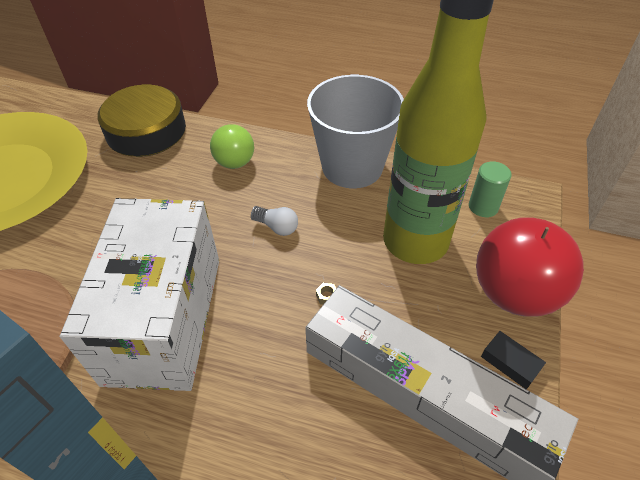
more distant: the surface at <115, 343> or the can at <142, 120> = the can at <142, 120>
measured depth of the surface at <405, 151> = 38 cm
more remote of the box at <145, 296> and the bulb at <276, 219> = the bulb
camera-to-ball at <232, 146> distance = 50 cm
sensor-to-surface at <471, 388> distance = 34 cm
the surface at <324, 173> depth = 52 cm
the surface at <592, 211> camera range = 147 cm
